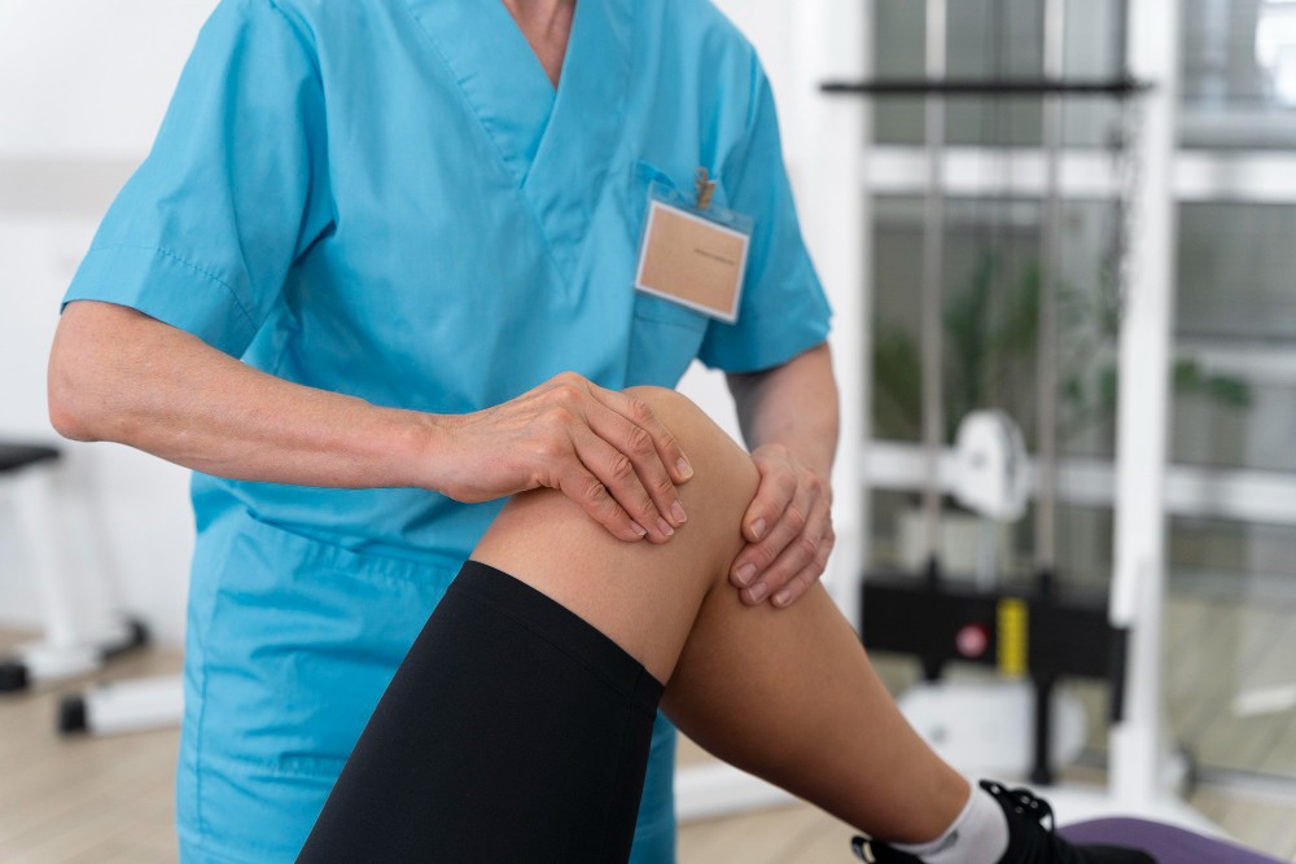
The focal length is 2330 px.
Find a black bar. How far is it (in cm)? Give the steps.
Pixel: (990, 86)
Edge pixels: (819, 88), (1151, 86)
Span in the image = √((1151 − 819)² + (88 − 86)²) = 332 px
Real span ≈ 50.8 cm
Depth = focal length × real span ÷ span in the image = 2330 × 50.8 ÷ 332 = 356.5 cm
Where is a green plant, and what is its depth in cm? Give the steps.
Pixel: (1011, 358)
Edge pixels: (874, 358), (1247, 386)
Span in the image = √((1247 − 874)² + (386 − 358)²) = 374 px
Real span ≈ 63.9 cm
Depth = focal length × real span ÷ span in the image = 2330 × 63.9 ÷ 374 = 398.1 cm
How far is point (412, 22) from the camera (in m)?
2.26
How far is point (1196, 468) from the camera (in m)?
3.90
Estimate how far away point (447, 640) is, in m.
2.01
